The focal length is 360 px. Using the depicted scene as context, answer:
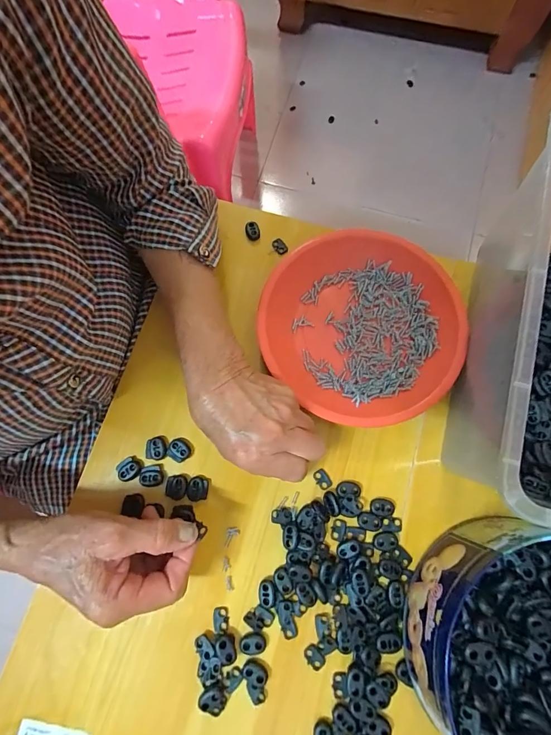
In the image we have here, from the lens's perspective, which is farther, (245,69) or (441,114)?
(441,114)

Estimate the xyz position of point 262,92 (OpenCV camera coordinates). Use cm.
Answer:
(-3.7, -77.1, 100.3)

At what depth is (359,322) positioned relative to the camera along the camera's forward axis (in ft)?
1.188

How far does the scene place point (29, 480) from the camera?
36.6 cm

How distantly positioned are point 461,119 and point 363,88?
29.6cm

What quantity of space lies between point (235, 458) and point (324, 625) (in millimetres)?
168

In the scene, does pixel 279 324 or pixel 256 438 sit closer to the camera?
pixel 256 438

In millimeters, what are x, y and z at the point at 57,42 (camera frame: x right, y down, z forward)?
(-110, -164, 181)

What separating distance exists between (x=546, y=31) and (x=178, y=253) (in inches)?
48.49

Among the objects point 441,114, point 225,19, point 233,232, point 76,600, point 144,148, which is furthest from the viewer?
point 441,114

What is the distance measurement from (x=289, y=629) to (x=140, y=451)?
0.203 metres

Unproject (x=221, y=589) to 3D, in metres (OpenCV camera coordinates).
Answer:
(-0.048, 0.195, 0.314)

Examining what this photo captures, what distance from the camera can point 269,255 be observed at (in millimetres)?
392

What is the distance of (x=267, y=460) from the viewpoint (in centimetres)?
27.8

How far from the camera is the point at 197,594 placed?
0.317 metres

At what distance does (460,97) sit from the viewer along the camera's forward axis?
40.25 inches

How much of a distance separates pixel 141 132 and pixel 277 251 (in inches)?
6.62

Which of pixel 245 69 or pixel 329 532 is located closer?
pixel 329 532

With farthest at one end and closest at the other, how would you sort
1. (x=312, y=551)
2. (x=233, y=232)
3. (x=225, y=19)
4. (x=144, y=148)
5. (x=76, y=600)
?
1. (x=225, y=19)
2. (x=233, y=232)
3. (x=312, y=551)
4. (x=144, y=148)
5. (x=76, y=600)

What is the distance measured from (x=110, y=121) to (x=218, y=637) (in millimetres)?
395

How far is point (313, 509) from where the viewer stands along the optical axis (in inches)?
12.57

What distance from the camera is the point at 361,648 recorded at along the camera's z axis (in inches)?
11.50

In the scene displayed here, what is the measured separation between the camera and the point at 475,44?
96.5 centimetres
